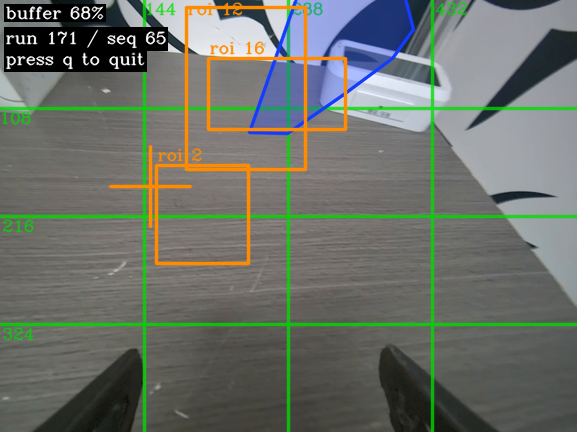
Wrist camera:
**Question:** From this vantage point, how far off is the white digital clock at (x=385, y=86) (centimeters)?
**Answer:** 27.9

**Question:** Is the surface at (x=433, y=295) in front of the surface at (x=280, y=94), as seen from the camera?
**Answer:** yes

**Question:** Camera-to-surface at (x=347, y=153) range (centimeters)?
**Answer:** 26.5

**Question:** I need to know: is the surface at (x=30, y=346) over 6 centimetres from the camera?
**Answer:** yes

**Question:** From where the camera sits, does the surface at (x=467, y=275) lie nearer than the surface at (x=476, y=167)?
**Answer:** yes

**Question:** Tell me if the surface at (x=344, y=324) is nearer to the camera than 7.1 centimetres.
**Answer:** no

